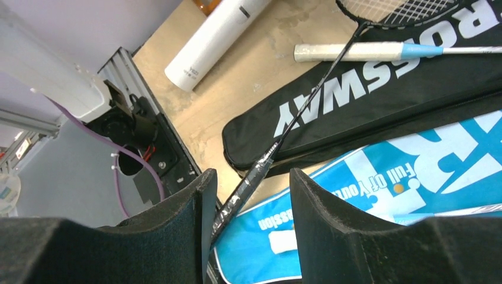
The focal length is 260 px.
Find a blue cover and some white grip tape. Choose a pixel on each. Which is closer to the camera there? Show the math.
Blue cover: pixel (429, 171), depth ≈ 31.8 cm
White grip tape: pixel (283, 238), depth ≈ 35.9 cm
Comparison: 31.8 < 35.9
Closer to the camera: blue cover
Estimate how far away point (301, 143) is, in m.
0.400
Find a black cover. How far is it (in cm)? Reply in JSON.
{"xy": [410, 96], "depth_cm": 34.8}
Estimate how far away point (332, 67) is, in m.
0.377
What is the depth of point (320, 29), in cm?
44.3
